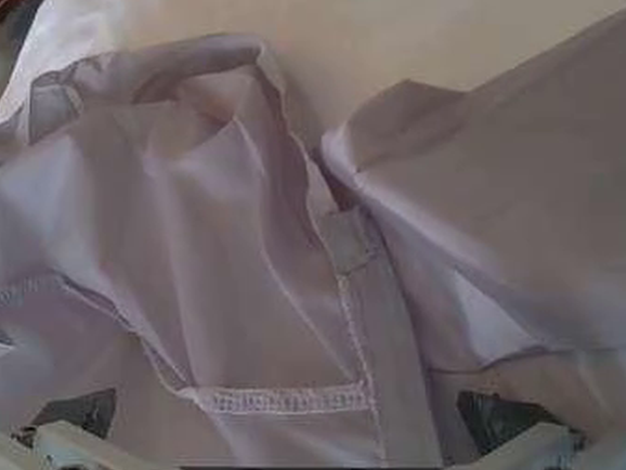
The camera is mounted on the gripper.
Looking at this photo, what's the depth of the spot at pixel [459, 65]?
29.9 cm
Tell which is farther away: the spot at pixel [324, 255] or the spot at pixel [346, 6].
the spot at pixel [346, 6]
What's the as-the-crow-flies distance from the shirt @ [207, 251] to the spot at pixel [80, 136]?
10.8 cm
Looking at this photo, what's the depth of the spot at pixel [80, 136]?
34.3 cm
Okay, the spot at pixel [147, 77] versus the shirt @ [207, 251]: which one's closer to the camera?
the shirt @ [207, 251]
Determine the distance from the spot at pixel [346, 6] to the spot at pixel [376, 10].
2.4 cm
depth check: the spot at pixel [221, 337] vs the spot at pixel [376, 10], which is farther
the spot at pixel [376, 10]
